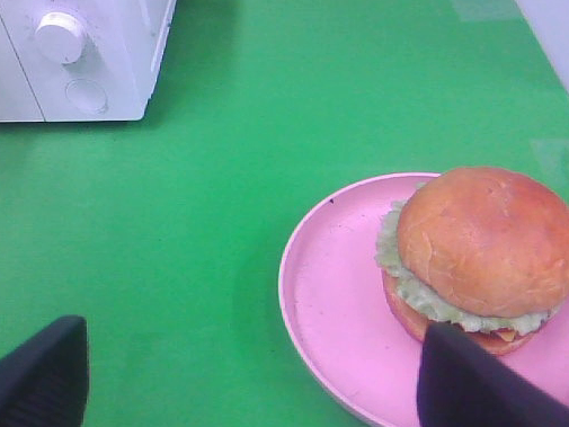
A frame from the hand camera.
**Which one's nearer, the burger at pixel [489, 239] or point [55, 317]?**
burger at pixel [489, 239]

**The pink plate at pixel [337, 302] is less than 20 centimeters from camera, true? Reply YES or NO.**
NO

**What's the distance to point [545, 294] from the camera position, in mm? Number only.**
299

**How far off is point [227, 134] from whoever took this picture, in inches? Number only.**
19.9

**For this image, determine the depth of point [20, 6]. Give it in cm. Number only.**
41.7

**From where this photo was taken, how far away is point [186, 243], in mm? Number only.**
428

